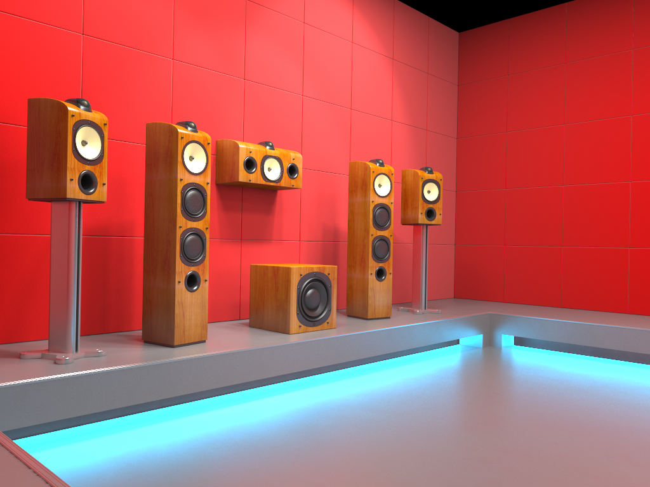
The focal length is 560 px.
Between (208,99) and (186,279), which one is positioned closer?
(186,279)

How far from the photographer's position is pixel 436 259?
5072 millimetres

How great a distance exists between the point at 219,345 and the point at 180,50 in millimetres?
1700

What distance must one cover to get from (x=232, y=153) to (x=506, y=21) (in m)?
3.10

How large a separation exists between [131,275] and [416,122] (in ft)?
9.37

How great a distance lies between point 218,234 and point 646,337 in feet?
8.79

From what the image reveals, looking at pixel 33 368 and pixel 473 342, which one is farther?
pixel 473 342

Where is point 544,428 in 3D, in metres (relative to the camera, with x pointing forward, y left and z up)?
(2.29, -0.90, -0.75)

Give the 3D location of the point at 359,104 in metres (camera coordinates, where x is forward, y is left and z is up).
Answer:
(4.29, -0.26, 1.06)

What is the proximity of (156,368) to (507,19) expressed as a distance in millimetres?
4325

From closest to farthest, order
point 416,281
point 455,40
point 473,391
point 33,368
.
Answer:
1. point 33,368
2. point 473,391
3. point 416,281
4. point 455,40

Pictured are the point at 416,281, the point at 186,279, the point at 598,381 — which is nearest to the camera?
the point at 186,279

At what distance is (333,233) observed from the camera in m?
4.10

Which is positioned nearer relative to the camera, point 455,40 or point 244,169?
point 244,169

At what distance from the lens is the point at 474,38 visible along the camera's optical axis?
518cm

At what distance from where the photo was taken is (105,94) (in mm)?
2873

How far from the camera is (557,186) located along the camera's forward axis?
4633 millimetres

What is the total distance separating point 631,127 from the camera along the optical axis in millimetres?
4251

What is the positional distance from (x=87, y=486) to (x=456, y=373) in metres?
2.15

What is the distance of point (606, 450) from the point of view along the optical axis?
6.73 feet

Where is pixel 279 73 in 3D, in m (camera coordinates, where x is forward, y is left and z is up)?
(3.71, 0.30, 1.12)

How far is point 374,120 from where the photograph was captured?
4.42 m

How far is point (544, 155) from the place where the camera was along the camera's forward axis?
15.5 ft
